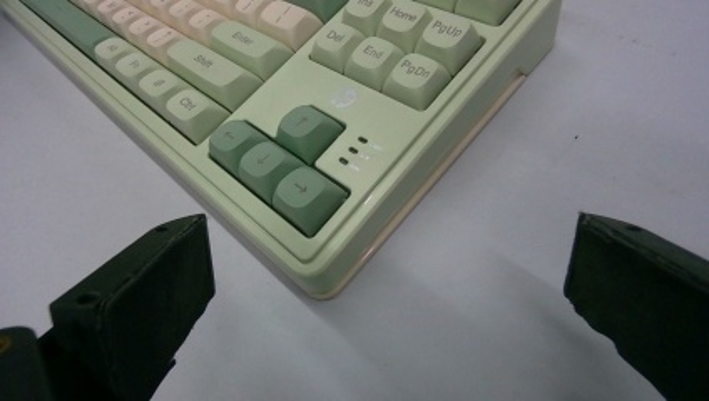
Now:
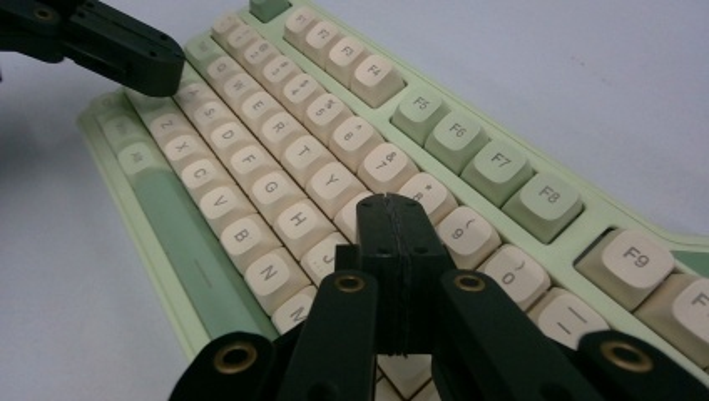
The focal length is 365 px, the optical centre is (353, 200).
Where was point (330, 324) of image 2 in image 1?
on the gripper
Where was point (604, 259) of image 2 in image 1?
out of view
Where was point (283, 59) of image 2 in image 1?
out of view
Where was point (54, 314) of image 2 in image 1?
out of view
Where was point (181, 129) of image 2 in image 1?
out of view
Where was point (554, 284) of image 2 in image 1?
out of view
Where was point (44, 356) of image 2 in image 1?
out of view
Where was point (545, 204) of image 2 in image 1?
out of view
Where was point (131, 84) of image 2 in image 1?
out of view
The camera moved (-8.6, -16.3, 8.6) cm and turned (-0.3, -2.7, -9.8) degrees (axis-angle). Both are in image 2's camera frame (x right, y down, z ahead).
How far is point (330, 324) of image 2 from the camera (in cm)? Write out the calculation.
Match in image 1: it moves with the camera, so can't triangulate
Depth by eye ≈ 5.8 cm
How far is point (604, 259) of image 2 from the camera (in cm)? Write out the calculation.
Match in image 1: out of view, so can't triangulate
Depth by eye ≈ 10.3 cm
